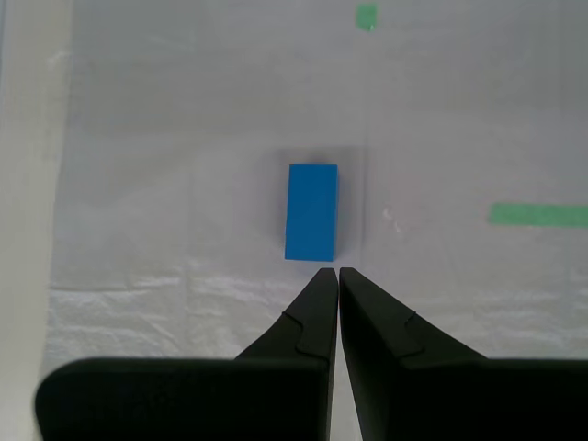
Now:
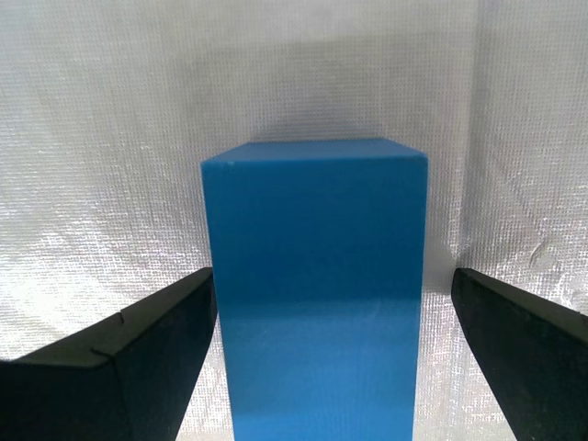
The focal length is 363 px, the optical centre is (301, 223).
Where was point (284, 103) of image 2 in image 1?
[308, 163]
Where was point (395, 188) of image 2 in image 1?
[329, 173]
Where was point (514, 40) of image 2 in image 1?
[373, 150]
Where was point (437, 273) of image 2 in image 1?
[354, 220]
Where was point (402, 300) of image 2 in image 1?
[331, 200]
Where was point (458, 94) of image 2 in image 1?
[359, 163]
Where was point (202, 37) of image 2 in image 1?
[288, 144]
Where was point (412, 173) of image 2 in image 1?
[333, 170]
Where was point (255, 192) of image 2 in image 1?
[299, 172]
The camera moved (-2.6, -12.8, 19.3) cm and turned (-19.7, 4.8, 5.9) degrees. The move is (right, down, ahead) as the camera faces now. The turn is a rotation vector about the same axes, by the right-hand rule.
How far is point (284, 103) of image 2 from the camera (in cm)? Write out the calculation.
Match in image 1: (308, 163)
Lens distortion: small
Corrected for the turn = (308, 163) rotated by (19.7, -4.8, -5.9) degrees = (262, 22)
Shift in y = 22 - 103 = -81 px
Pixels from centre = 22 - 223 = -201 px
Depth = (focal length * move down - pixels from centre * move ahead) / shift = (363 * (-12.8) - (-201) * 19.3) / (-81) = (-4646.4 - (-3879.3)) / (-81) = -767.1 / (-81) = 9.5 cm
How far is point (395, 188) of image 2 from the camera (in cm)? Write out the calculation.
Match in image 1: (329, 173)
Lens distortion: small
Corrected for the turn = (329, 173) rotated by (19.7, -4.8, -5.9) degrees = (287, 33)
Shift in y = 33 - 188 = -155 px
Pixels from centre = 33 - 223 = -190 px
Depth = (focal length * move down - pixels from centre * move ahead) / shift = (363 * (-12.8) - (-190) * 19.3) / (-155) = (-4646.4 - (-3667)) / (-155) = -979.4 / (-155) = 6.3 cm
